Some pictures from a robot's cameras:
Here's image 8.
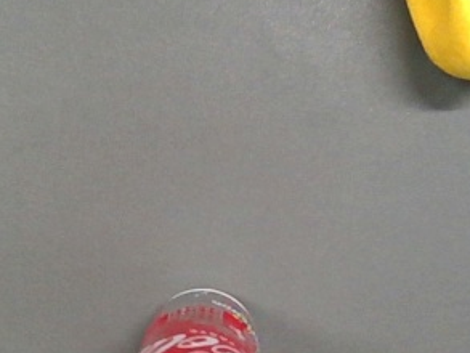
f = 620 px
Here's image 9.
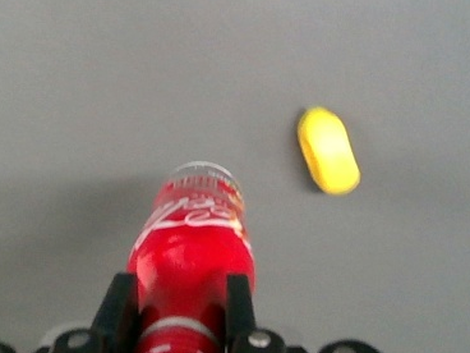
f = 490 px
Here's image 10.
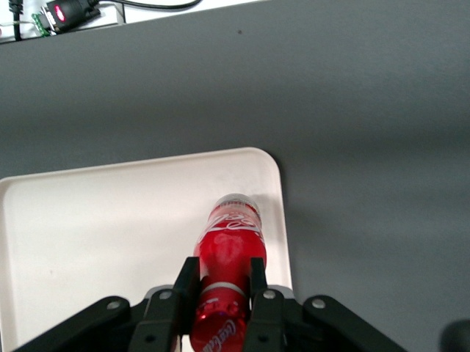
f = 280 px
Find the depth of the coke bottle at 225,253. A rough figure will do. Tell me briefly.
It's roughly 15 cm from the lens.
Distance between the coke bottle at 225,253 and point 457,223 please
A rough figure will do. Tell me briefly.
About 30 cm apart.
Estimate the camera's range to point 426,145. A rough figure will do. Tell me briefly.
Its depth is about 32 cm.
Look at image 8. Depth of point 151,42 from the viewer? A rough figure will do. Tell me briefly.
Somewhere near 29 cm.
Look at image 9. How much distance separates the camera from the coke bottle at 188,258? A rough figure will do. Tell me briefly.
Close to 16 cm.
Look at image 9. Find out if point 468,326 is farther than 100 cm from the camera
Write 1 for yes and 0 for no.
0
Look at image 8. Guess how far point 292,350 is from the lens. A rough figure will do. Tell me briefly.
That's 30 cm.
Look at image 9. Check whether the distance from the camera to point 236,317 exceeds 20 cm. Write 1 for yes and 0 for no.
0
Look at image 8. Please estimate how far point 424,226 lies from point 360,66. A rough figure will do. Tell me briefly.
It's about 8 cm.
